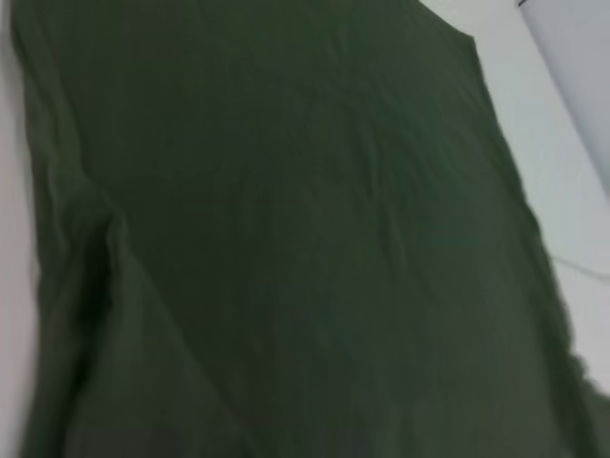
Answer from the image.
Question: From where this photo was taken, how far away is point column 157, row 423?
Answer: I'd estimate 22.0 centimeters.

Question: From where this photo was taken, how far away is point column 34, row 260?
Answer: I'd estimate 22.4 centimeters.

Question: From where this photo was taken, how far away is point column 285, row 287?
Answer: I'd estimate 30.5 centimeters.

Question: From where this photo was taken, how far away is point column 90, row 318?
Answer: I'd estimate 22.3 centimeters.

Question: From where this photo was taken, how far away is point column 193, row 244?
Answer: I'd estimate 27.6 centimeters.

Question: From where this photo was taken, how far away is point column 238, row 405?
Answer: I'd estimate 25.1 centimeters.

